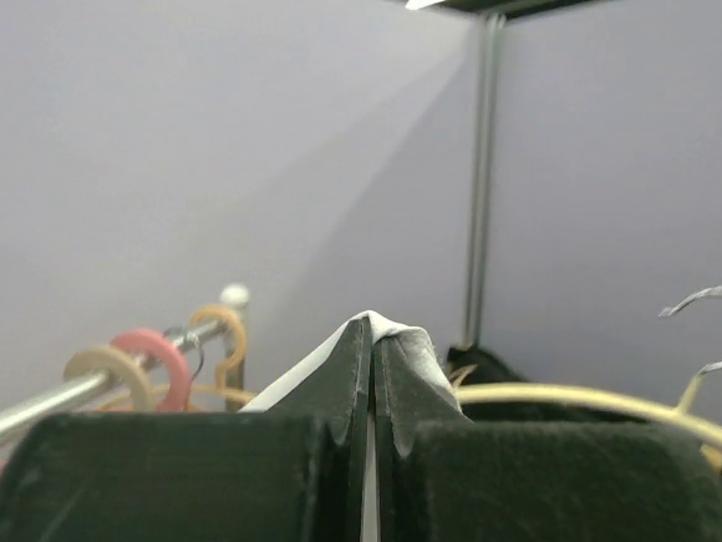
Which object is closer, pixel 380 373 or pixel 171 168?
pixel 380 373

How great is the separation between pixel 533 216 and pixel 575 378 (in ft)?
0.970

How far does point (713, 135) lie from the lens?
63.4cm

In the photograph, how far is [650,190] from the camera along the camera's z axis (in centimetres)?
70.5

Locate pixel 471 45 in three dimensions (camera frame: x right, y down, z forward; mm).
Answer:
(197, -402, 863)

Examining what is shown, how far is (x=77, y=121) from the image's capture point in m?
0.534

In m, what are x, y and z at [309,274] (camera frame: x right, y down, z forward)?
(-0.079, 0.006, 0.750)

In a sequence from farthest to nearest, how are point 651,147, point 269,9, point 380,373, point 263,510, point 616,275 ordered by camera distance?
point 616,275, point 651,147, point 269,9, point 380,373, point 263,510

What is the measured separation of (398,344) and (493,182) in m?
0.847

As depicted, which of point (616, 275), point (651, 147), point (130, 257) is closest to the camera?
point (130, 257)

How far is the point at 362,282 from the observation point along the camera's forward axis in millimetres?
814

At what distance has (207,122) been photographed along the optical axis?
0.618 meters

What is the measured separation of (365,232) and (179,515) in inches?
30.44

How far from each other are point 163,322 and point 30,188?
211 millimetres

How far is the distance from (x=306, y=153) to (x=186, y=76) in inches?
7.43

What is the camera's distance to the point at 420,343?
129 millimetres

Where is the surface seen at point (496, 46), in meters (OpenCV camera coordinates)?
(0.242, -0.401, 0.862)

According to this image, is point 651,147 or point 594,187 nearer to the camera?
point 651,147

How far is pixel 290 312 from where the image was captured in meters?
0.741

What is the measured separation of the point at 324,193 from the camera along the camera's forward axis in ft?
2.427

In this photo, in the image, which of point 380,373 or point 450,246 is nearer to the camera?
point 380,373

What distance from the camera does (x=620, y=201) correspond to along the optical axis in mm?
741

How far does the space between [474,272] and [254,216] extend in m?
0.471
